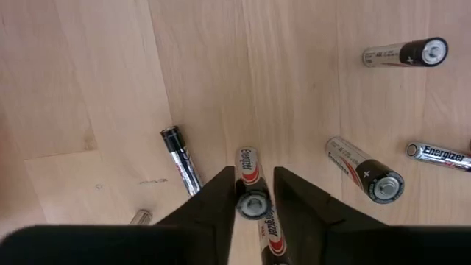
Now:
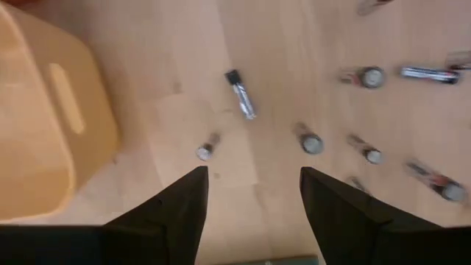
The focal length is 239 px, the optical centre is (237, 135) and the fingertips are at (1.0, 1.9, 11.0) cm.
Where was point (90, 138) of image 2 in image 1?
out of view
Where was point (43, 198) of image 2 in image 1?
out of view
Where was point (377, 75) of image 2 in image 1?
[392, 183]
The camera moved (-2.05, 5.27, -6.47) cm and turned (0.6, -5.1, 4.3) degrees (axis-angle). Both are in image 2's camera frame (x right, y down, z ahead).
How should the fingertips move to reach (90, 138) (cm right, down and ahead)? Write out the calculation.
In image 1: out of view, so can't triangulate
Estimated depth ≈ 17.9 cm
Right of the camera = (x - centre x) · depth / focal length = (90 - 237) · 17.9 / 239 = -11.0 cm
Down from the camera = (y - centre y) · depth / focal length = (138 - 135) · 17.9 / 239 = 0.2 cm
Offset = (right, down, depth) - fingertips = (-11.0, 0.2, 17.9) - (1.0, 1.9, 11.0) = (-12.0, -1.7, 6.9) cm
Would the fingertips close on that exact spot? no
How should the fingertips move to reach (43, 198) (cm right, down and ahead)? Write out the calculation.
In image 1: out of view, so can't triangulate
Estimated depth ≈ 17.9 cm
Right of the camera ≈ -14.7 cm
Down from the camera ≈ 4.8 cm
Offset = (right, down, depth) - fingertips = (-14.7, 4.8, 17.9) - (1.0, 1.9, 11.0) = (-15.7, 2.9, 6.9) cm
Would the fingertips close on that exact spot? no
